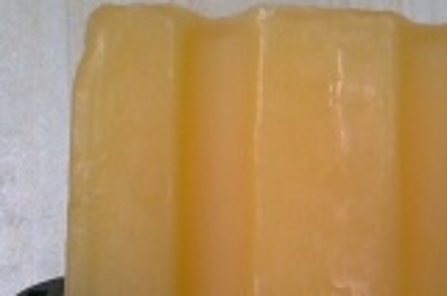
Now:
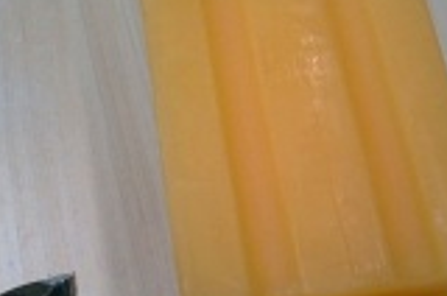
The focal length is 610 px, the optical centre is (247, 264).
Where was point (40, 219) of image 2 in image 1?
out of view
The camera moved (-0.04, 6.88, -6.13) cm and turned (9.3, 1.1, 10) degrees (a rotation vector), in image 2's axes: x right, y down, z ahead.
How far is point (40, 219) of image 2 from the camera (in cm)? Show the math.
Same point in image 1: out of view, so can't triangulate
Estimated depth ≈ 22.9 cm
